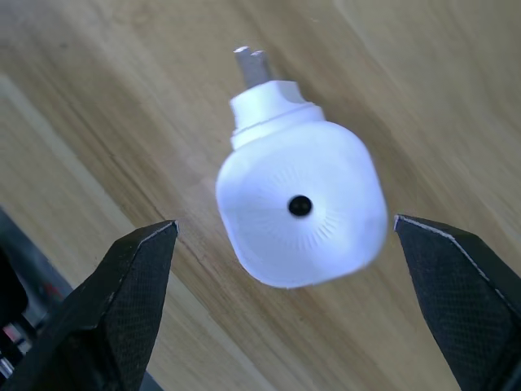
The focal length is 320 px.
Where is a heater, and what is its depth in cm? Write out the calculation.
Pixel: (300, 213)
Opposite edges: (217, 186), (359, 139)
Size in the image = √((359 - 217)² + (186 - 139)²) = 150 px
Real size ≈ 4.8 cm
Distance = focal length · real size / size in the image = 320 · 4.8 / 150 = 10.2 cm
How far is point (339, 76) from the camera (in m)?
0.140
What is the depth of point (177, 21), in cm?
13.9
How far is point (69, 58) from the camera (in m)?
0.146
